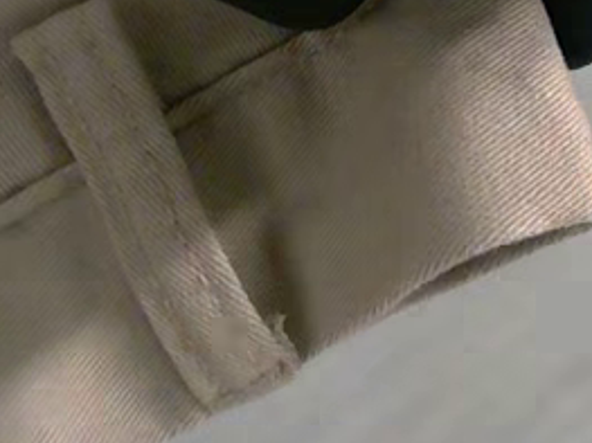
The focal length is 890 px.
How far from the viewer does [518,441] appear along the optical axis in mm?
530

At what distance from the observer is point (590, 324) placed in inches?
20.90

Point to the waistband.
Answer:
[442, 127]

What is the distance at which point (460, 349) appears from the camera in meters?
0.530

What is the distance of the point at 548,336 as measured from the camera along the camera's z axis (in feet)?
1.741

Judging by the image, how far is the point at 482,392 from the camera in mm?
530

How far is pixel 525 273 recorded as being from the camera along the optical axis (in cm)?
53.0
